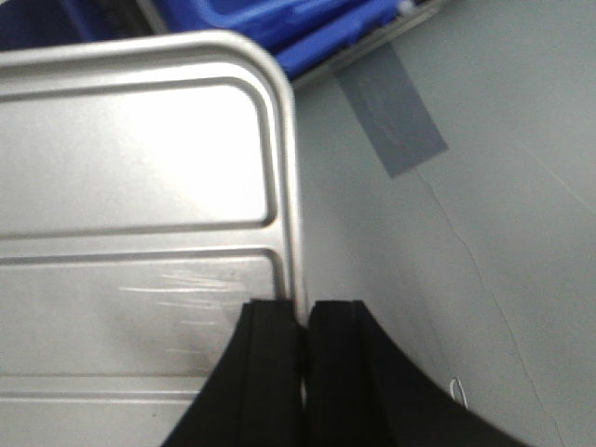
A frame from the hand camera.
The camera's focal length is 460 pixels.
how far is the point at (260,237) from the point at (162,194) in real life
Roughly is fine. About 3 cm.
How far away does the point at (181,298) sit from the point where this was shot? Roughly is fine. The depth is 12 cm.
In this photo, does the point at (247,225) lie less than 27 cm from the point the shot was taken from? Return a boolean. True
